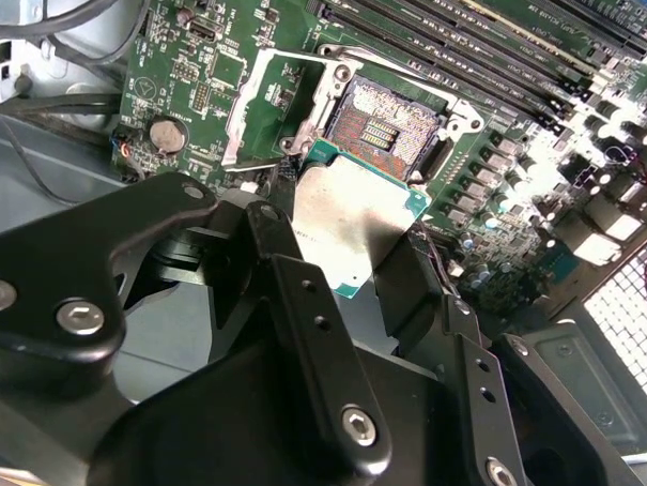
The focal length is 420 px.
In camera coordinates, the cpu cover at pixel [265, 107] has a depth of 24.0 cm.
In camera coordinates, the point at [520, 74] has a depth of 22.5 cm.
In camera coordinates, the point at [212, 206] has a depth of 10.7 cm.
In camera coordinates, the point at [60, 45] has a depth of 23.4 cm.
